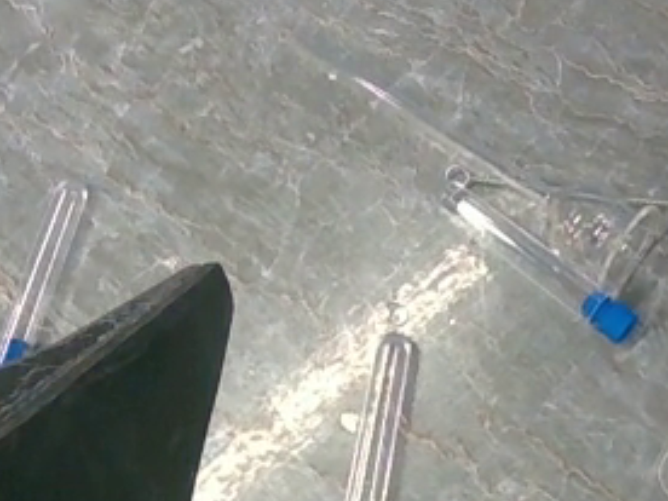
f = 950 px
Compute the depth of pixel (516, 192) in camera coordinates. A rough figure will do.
0.35 meters

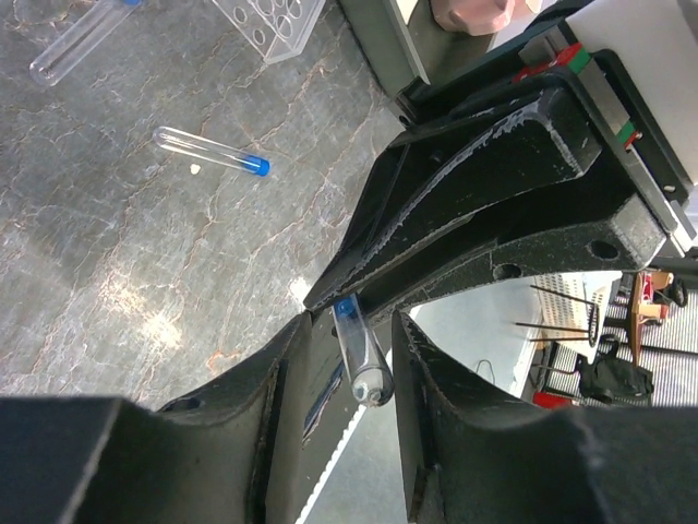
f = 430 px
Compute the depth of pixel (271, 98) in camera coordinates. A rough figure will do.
0.33 meters

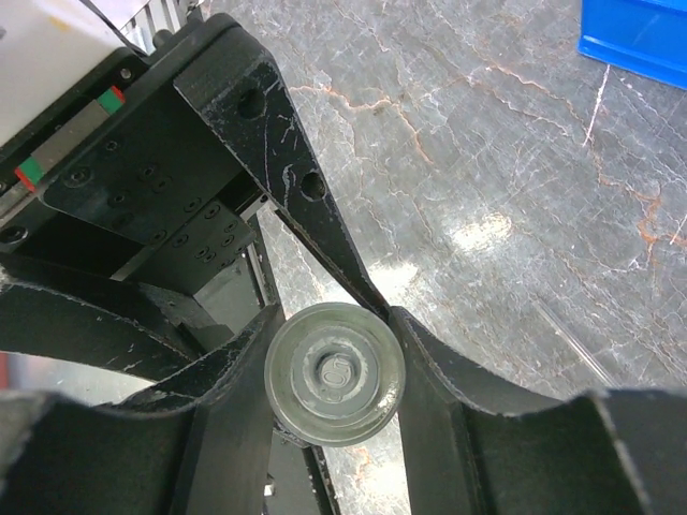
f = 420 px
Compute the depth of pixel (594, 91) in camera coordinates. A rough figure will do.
0.31 meters

